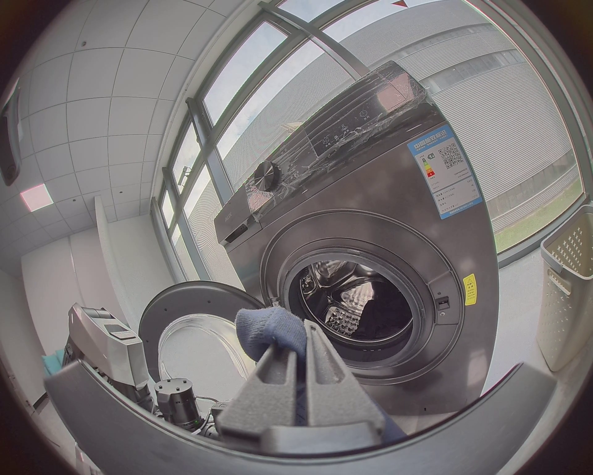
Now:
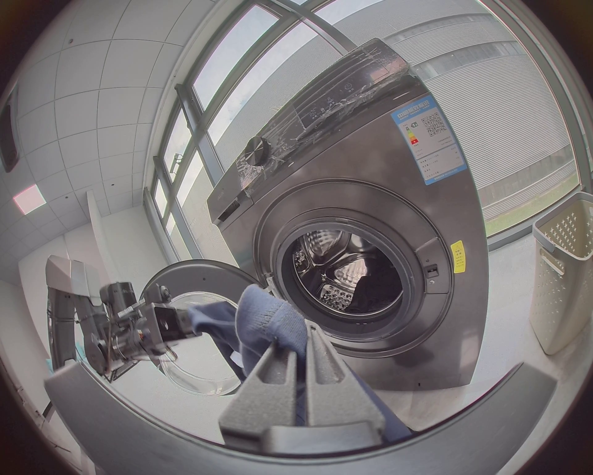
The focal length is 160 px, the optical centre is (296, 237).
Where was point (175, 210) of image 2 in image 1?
[182, 222]
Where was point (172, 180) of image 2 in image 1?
[180, 192]
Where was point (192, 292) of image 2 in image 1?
[196, 314]
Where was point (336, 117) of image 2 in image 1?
[350, 146]
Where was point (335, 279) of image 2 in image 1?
[342, 302]
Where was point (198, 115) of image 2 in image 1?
[207, 130]
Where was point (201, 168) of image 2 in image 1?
[208, 181]
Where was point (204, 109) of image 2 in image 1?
[213, 124]
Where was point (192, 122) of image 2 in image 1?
[202, 137]
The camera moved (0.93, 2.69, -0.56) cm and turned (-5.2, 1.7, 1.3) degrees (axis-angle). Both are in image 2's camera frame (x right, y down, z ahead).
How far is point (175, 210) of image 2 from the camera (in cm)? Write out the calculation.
Match in image 1: (182, 222)
Lens distortion: too large to triangulate
Estimated depth ≈ 229.4 cm
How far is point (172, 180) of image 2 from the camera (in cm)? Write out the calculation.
Match in image 1: (180, 192)
Lens distortion: too large to triangulate
Estimated depth ≈ 215.1 cm
